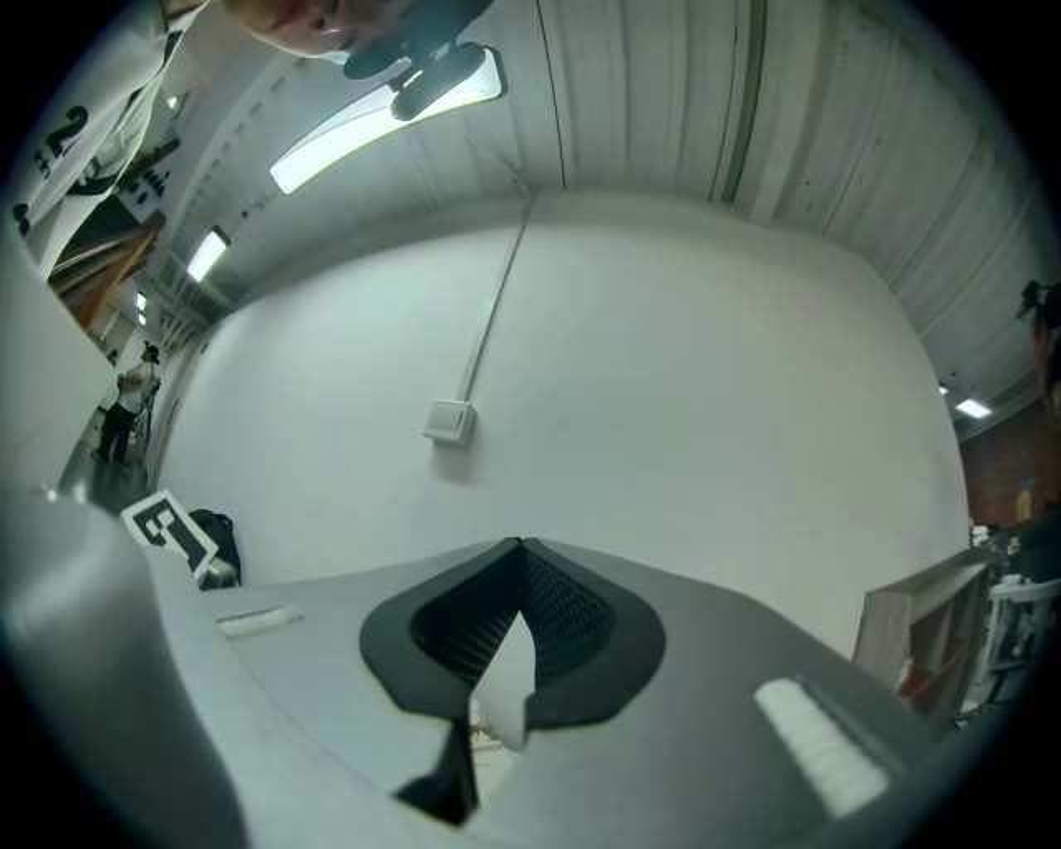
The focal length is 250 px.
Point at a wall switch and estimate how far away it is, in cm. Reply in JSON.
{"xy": [451, 420], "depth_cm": 48.6}
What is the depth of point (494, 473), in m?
0.476
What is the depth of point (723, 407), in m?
0.443
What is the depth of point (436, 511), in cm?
46.4
